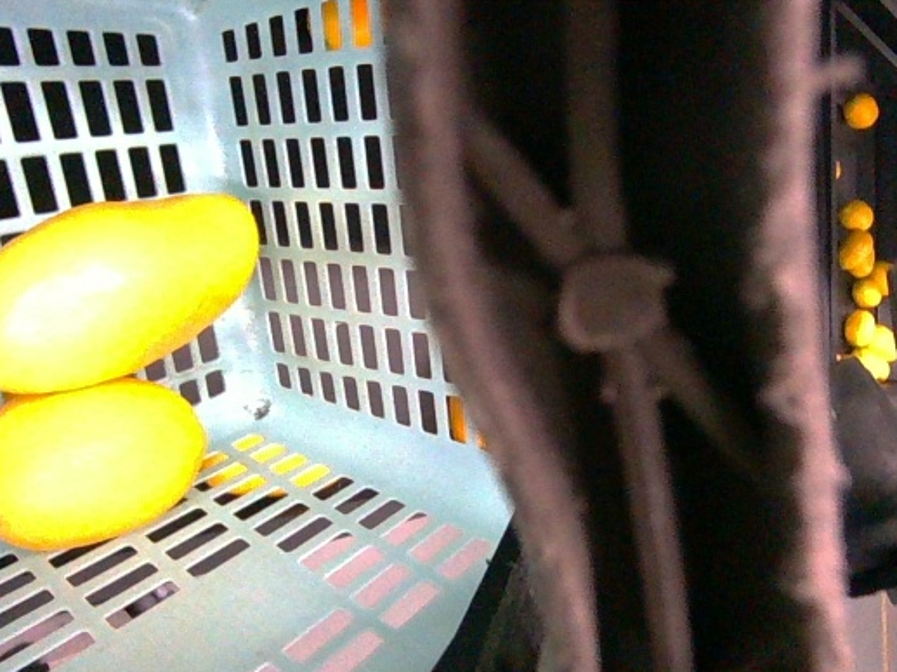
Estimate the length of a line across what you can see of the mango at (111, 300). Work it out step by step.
True size ≈ 6.1 cm
Edges: (76, 207), (137, 369)
Size in the image = √((137 - 76)² + (369 - 207)²) = 173 px
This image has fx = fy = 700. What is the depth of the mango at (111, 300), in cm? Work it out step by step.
Distance from the camera = focal length · true size / size in the image = 700 · 6.1 / 173 = 24.7 cm
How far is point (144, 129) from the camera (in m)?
0.29
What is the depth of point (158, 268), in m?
0.25
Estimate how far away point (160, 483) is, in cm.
26.3
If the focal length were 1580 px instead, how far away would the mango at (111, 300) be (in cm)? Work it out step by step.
Distance from the camera = focal length · true size / size in the image = 1580 · 6.1 / 173 = 55.7 cm
